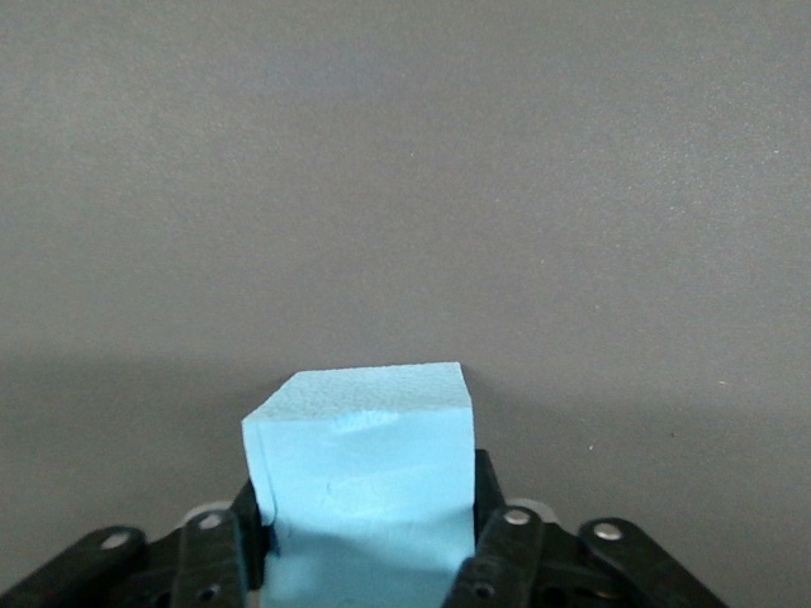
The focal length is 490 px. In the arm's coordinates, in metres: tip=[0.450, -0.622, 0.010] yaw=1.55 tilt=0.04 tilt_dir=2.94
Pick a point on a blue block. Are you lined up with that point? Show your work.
Blue block: at (361, 462)
Going straight down, the gripper lands at: (378, 495)
Offset right in the picture ~ -0.002 m
Offset up in the picture ~ 0.026 m
Picture right, in the arm's axes = (cos(yaw), sin(yaw)) = (cos(1.55), sin(1.55)) = (0.021, 1.000)
Picture up, in the arm's axes = (-sin(yaw), cos(yaw)) = (-1.000, 0.021)
Move = offset right * picture right + offset up * picture up = -0.002 * (0.021, 1.000) + 0.026 * (-1.000, 0.021) = (-0.026, -0.001) m
Goal = tip + move = (0.450, -0.622) + (-0.026, -0.001) = (0.424, -0.623) m
Length of the move = sqrt((-0.026)**2 + (-0.001)**2) = 0.026 m
Lined up (within 0.02 m)? 0.026 >= 0.02, so no
